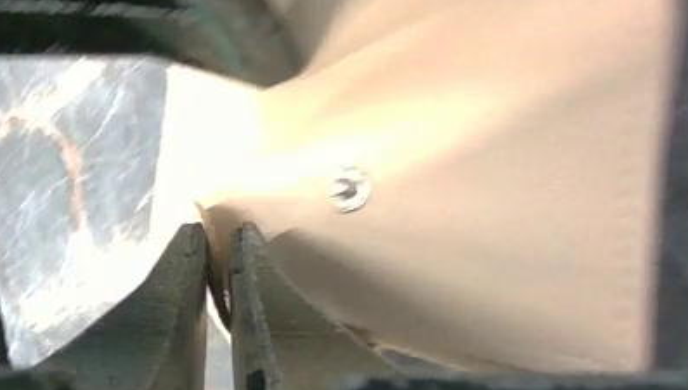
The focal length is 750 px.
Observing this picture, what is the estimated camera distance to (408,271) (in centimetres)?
14.1

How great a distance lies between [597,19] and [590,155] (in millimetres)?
22

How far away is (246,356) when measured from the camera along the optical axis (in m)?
0.09

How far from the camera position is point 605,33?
129mm

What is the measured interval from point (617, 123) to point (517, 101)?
0.02 m

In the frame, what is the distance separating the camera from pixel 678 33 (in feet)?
0.43

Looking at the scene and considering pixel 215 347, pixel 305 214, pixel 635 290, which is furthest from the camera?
pixel 215 347

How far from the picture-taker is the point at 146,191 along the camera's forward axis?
19.1cm

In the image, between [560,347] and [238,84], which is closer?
[560,347]

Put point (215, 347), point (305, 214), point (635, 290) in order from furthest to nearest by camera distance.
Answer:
point (215, 347), point (305, 214), point (635, 290)

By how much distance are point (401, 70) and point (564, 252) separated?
4.4cm

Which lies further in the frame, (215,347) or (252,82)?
(215,347)

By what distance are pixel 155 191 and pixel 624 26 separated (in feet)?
0.38

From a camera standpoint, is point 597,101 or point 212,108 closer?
point 597,101

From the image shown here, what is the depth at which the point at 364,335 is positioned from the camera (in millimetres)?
146

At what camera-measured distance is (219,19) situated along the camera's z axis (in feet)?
0.39

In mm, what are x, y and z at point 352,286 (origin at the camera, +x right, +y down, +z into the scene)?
(1, 17, 146)

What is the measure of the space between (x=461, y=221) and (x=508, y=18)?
36 millimetres

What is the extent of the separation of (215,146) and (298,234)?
0.03 meters

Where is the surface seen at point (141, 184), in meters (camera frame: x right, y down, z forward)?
(-0.054, -0.003, 0.193)

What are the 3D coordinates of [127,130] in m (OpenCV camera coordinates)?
(-0.058, -0.017, 0.196)

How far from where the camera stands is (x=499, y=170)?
0.437ft

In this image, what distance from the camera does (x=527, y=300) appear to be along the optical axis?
0.13 m
